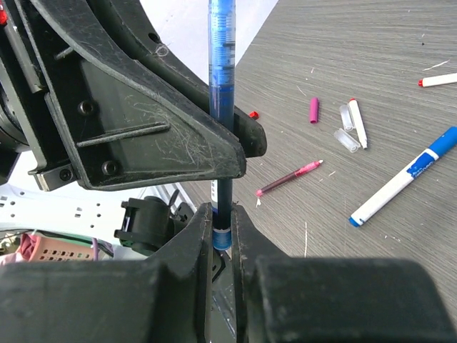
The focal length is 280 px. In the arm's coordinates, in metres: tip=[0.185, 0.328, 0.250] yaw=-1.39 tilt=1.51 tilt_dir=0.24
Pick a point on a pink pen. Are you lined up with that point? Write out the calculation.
Pink pen: pixel (310, 167)
Where the gripper would land, going straight down: (220, 208)
Gap right in the image ≈ -0.042 m (measured parallel to the ground, though from here the point appears right of the landing spot)
Gap up in the image ≈ 0.169 m
Image right, in the arm's axes = (cos(yaw), sin(yaw)) = (cos(-1.39), sin(-1.39)) = (0.180, -0.984)
Image up, in the arm's axes = (-sin(yaw), cos(yaw)) = (0.984, 0.180)
Move = gap right × image right + gap up × image up = -0.042 × (0.180, -0.984) + 0.169 × (0.984, 0.180) = (0.159, 0.072) m
New position = tip + move = (0.185, 0.328) + (0.159, 0.072) = (0.344, 0.400) m
Distance to move = √(0.159² + 0.072²) = 0.175 m
Lined up (within 0.02 m)? 0.175 ≥ 0.02, so no
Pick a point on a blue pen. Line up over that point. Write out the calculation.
Blue pen: pixel (446, 142)
Where the gripper would land, going straight down: (220, 208)
Gap right in the image ≈ 0.109 m
Gap up in the image ≈ 0.119 m
Image right, in the arm's axes = (cos(yaw), sin(yaw)) = (cos(-1.39), sin(-1.39)) = (0.180, -0.984)
Image up, in the arm's axes = (-sin(yaw), cos(yaw)) = (0.984, 0.180)
Move = gap right × image right + gap up × image up = 0.109 × (0.180, -0.984) + 0.119 × (0.984, 0.180) = (0.137, -0.086) m
New position = tip + move = (0.185, 0.328) + (0.137, -0.086) = (0.322, 0.242) m
Distance to move = √(0.137² + (-0.086)²) = 0.162 m
Lined up before the move (within 0.02 m)? 0.162 ≥ 0.02, so no
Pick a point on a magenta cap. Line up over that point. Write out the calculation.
Magenta cap: pixel (315, 101)
Where the gripper would land, going straight down: (220, 208)
Gap right in the image ≈ -0.007 m (measured parallel to the ground, though from here the point appears right of the landing spot)
Gap up in the image ≈ 0.274 m
Image right, in the arm's axes = (cos(yaw), sin(yaw)) = (cos(-1.39), sin(-1.39)) = (0.180, -0.984)
Image up, in the arm's axes = (-sin(yaw), cos(yaw)) = (0.984, 0.180)
Move = gap right × image right + gap up × image up = -0.007 × (0.180, -0.984) + 0.274 × (0.984, 0.180) = (0.268, 0.056) m
New position = tip + move = (0.185, 0.328) + (0.268, 0.056) = (0.453, 0.384) m
Distance to move = √(0.268² + 0.056²) = 0.274 m
Lined up before the move (within 0.02 m)? 0.274 ≥ 0.02, so no
